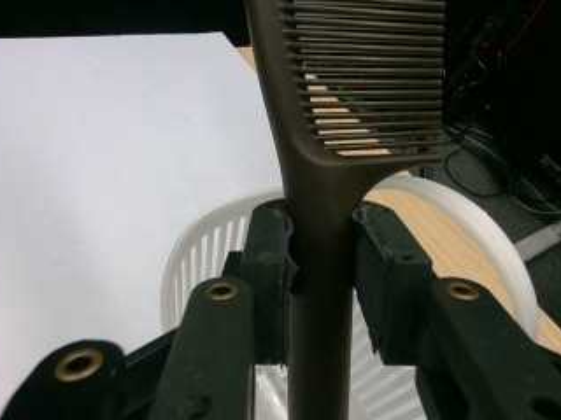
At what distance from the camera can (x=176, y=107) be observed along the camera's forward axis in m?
0.345

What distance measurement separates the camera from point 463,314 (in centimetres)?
6.2

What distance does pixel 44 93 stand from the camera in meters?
0.315

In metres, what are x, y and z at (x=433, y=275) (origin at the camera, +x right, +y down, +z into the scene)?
(0.030, 0.013, 0.073)

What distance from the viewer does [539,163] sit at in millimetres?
1624

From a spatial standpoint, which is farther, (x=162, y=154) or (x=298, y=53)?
(x=162, y=154)

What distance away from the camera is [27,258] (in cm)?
22.6

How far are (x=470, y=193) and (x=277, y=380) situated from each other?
144.2cm

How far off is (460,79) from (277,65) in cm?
178.0

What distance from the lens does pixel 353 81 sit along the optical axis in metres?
0.088

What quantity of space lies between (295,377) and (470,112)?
1909 millimetres

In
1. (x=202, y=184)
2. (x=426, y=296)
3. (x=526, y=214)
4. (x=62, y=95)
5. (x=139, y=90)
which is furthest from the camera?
(x=526, y=214)

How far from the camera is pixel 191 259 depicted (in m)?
0.166

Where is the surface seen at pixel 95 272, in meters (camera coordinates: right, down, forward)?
(-0.111, 0.037, 0.230)

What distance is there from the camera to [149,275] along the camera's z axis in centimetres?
23.6

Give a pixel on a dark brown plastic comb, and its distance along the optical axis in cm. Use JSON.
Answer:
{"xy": [330, 149], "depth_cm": 8.9}

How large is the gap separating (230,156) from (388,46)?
0.243 meters

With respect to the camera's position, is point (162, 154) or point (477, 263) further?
point (477, 263)
